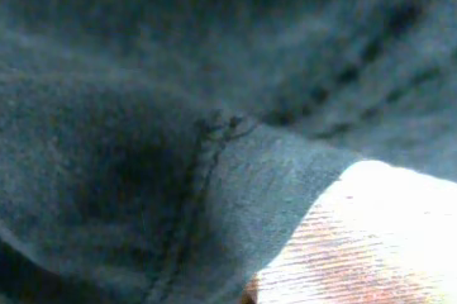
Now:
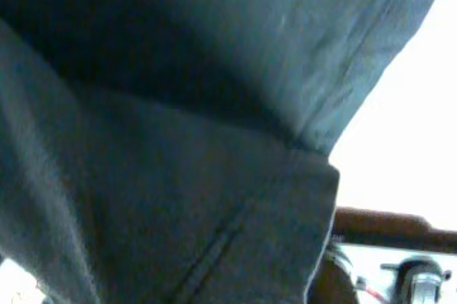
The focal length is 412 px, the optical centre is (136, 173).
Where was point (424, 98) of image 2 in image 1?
out of view
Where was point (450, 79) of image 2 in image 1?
out of view
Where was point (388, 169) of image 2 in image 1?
out of view
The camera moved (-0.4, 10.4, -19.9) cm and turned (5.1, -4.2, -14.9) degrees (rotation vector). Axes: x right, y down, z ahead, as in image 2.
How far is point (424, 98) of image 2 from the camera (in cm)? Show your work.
Same point in image 1: out of view, so can't triangulate
Depth by eye ≈ 25.7 cm
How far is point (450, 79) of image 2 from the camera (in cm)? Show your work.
Same point in image 1: out of view, so can't triangulate
Depth by eye ≈ 24.9 cm
